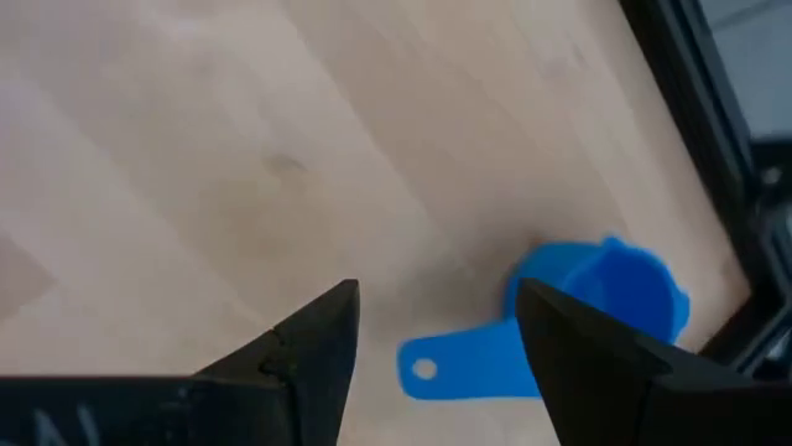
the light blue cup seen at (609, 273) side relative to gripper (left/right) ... Right
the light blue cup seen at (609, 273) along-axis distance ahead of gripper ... 9 cm
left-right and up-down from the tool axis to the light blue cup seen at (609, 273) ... Right: 10 cm and down: 4 cm
